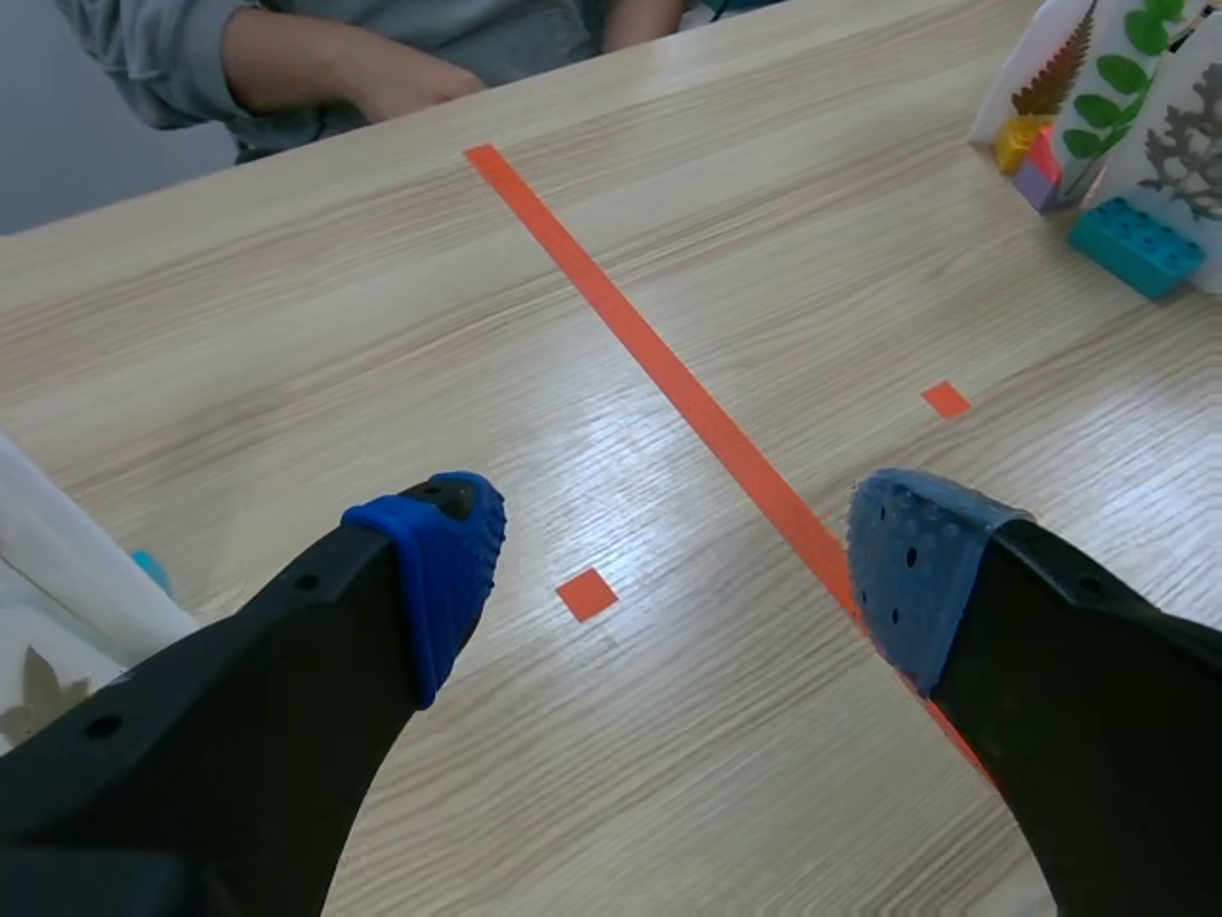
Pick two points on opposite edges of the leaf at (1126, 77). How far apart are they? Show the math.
Real span ≈ 2.8 cm
Endpoints: (1105, 56), (1140, 91)
Span in the image = √((1140 − 1105)² + (91 − 56)²) = 49 px
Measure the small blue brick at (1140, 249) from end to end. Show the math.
Real span ≈ 6.8 cm
Endpoints: (1086, 213), (1185, 279)
Span in the image = √((1185 − 1086)² + (279 − 213)²) = 119 px
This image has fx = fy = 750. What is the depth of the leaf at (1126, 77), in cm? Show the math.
Depth = focal length × real span / span in the image = 750 × 2.8 / 49 = 42.9 cm
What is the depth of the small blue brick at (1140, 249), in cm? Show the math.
Depth = focal length × real span / span in the image = 750 × 6.8 / 119 = 42.9 cm
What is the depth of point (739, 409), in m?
0.391
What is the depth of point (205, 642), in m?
0.079
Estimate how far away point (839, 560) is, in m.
0.343
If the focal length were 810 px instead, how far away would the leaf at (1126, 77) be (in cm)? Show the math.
Depth = focal length × real span / span in the image = 810 × 2.8 / 49 = 46.3 cm
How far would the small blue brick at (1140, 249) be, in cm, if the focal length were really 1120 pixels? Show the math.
Depth = focal length × real span / span in the image = 1120 × 6.8 / 119 = 64.0 cm
